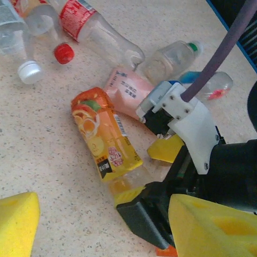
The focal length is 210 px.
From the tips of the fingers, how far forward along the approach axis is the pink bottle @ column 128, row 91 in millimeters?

approximately 248 millimetres

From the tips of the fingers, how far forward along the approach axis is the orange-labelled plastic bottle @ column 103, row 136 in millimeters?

approximately 170 millimetres

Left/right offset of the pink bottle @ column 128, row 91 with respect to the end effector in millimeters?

right 38 millimetres

